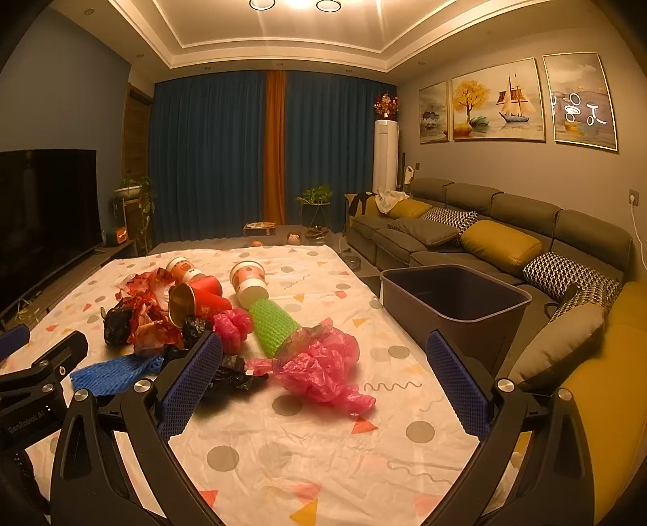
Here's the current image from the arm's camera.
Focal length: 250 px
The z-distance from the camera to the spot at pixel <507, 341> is 1 foot.
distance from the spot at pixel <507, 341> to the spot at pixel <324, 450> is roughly 1 foot
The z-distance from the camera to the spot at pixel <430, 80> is 8 feet.
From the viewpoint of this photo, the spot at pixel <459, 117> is 7 feet away.
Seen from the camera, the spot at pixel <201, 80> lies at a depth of 8 feet.
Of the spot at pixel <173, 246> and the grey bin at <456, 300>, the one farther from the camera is the spot at pixel <173, 246>.
